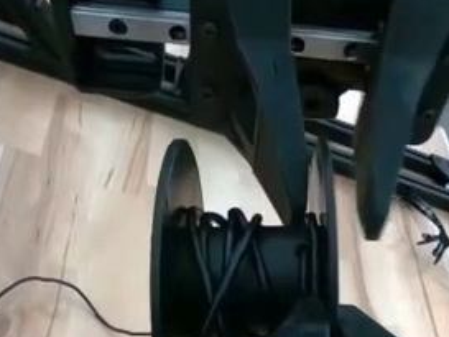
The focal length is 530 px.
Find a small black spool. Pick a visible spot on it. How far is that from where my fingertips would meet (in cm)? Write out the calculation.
Where the fingertips would meet: at (332, 323), depth ≈ 10.9 cm
Small black spool: at (236, 268), depth ≈ 11.0 cm
Forward = object depth - fingertip depth = 11.0 - 10.9 = 0.1 cm
Right of the fingertips ≈ -2.0 cm
Down from the fingertips ≈ -1.1 cm
Distance = √(forward² + right² + down²) = √(0.1² + (-2.0)² + (-1.1)²) = 2.3 cm
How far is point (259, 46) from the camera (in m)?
0.154
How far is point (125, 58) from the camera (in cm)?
20.0
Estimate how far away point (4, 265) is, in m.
0.360
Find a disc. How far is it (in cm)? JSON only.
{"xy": [181, 155], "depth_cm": 12.1}
